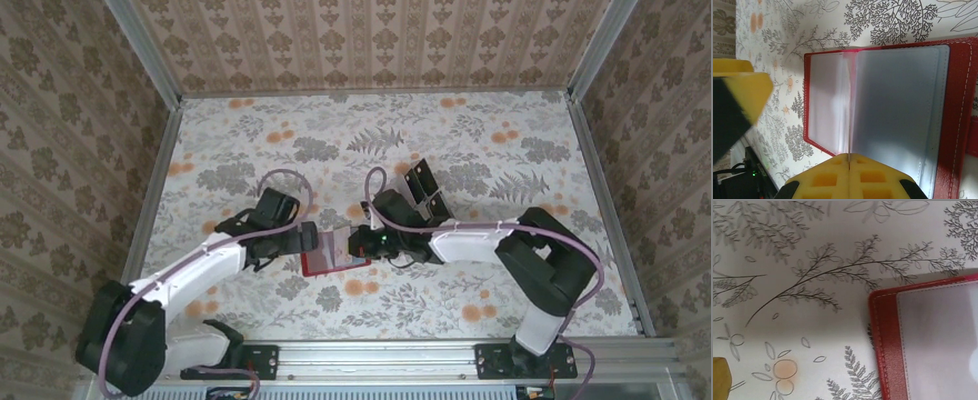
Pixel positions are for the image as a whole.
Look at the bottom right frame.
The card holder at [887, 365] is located 5.6 centimetres from the end effector's fingertips.
